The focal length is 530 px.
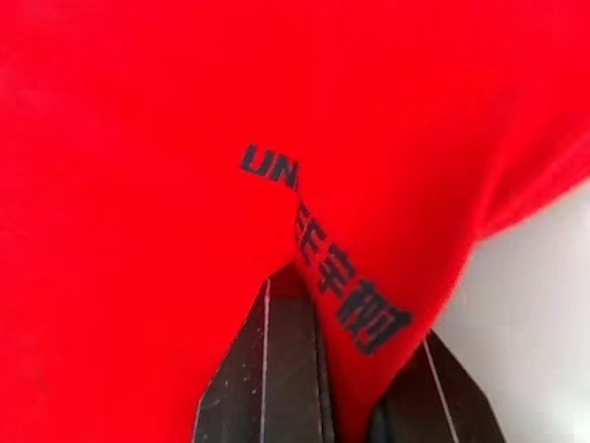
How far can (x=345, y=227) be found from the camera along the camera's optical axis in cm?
7.2

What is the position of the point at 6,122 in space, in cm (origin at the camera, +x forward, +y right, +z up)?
(13.9, -7.7, 2.6)

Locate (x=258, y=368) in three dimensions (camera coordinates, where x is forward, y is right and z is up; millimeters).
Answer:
(63, -4, -17)

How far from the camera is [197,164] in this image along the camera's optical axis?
0.110 m

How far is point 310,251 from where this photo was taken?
0.075 meters

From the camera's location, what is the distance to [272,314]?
0.068 m

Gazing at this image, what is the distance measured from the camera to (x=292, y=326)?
0.067m

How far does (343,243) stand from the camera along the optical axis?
0.071 m

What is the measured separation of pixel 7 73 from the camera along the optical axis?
0.463 ft

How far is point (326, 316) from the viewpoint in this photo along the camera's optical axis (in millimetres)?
68

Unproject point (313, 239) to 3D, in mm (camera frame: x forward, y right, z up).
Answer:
(75, 3, -3)

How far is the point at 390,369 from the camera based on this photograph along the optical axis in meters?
0.064
